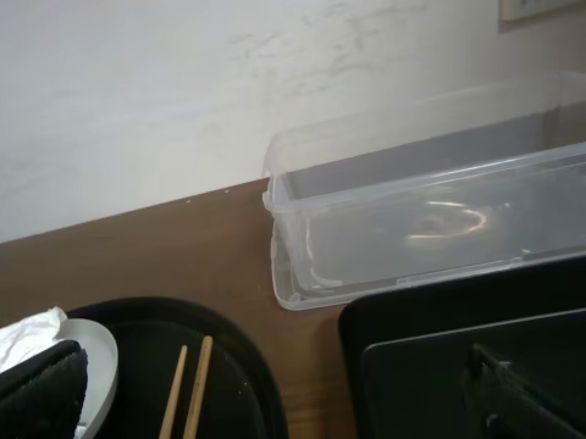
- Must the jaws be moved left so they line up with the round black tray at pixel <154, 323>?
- yes
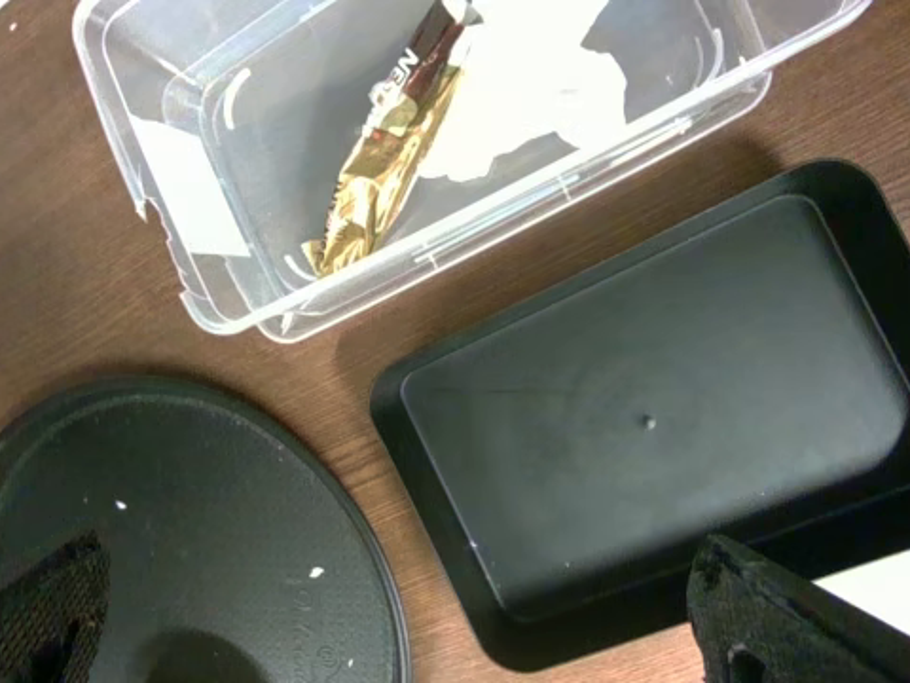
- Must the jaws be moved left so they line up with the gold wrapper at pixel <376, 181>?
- yes
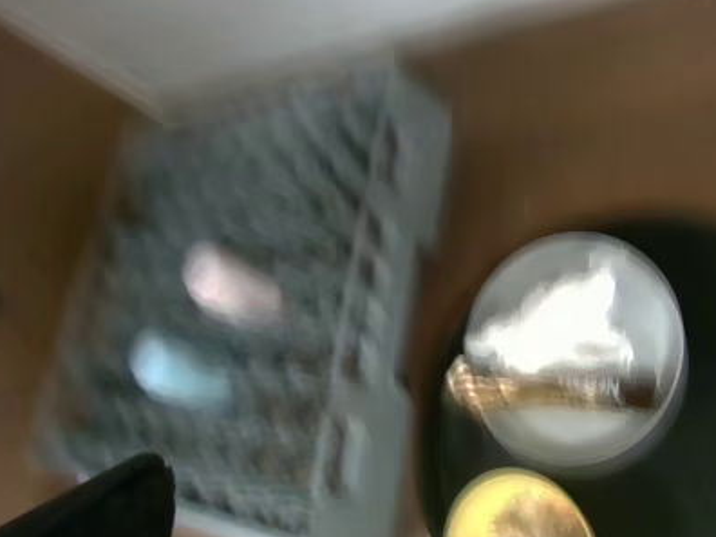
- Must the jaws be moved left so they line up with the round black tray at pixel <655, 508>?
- no
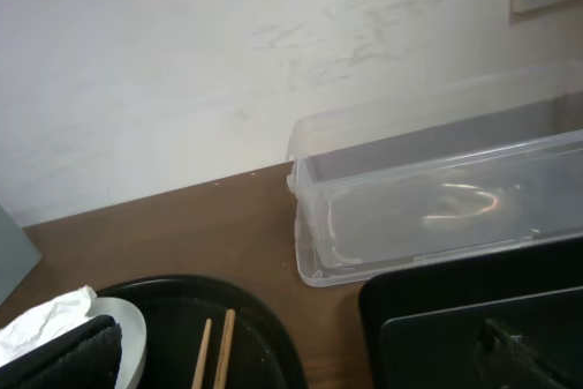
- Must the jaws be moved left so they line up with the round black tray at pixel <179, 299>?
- yes
